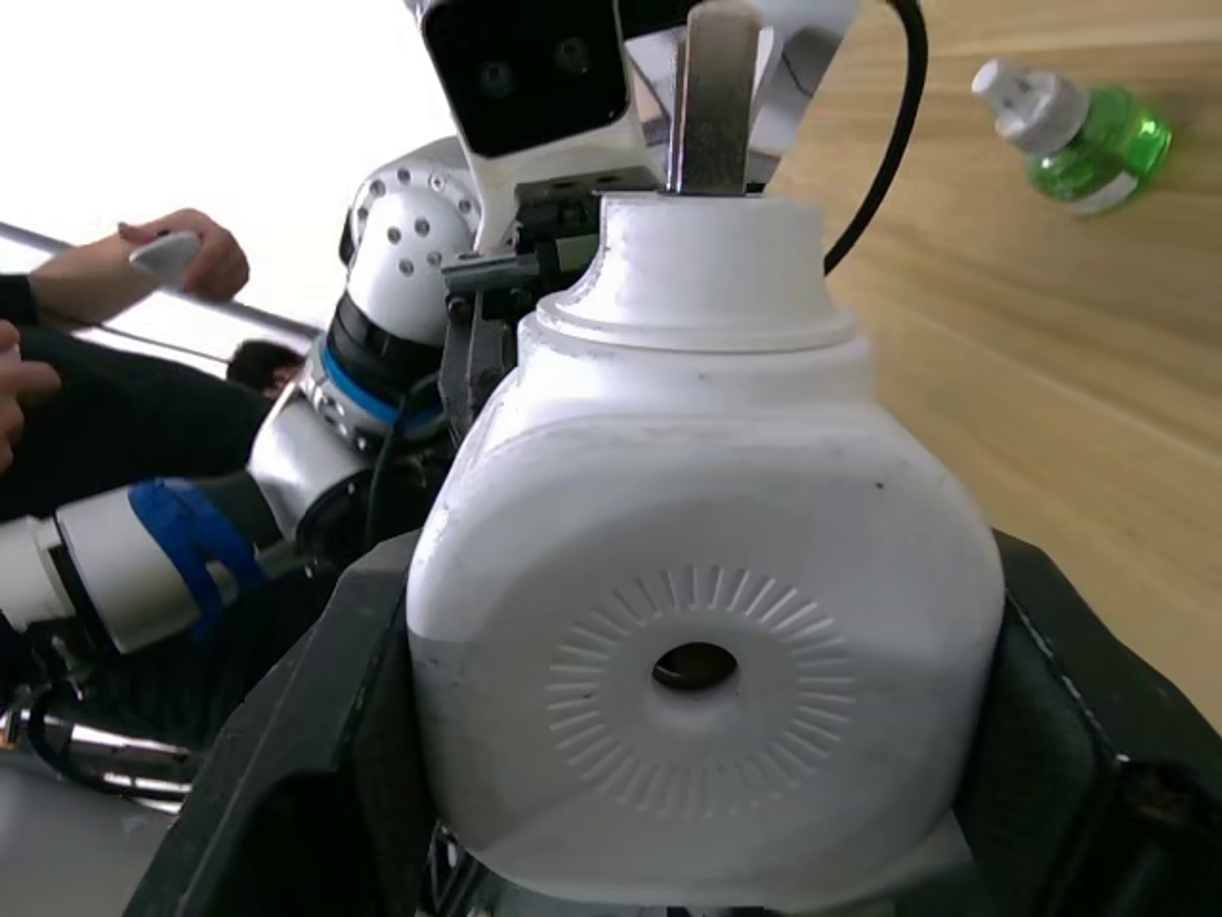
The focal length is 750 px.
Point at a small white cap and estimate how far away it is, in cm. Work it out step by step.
Location: (1041, 109)
Edges: (975, 77), (1075, 132)
Size in the image = sqrt((1075 - 975)^2 + (132 - 77)^2) = 114 px
Real size ≈ 4.5 cm
Depth = focal length * real size / size in the image = 750 * 4.5 / 114 = 29.6 cm
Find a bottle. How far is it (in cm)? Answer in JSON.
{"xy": [1093, 144], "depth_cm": 28.9}
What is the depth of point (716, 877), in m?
0.079
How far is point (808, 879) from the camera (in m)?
0.079
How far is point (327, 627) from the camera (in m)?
0.070
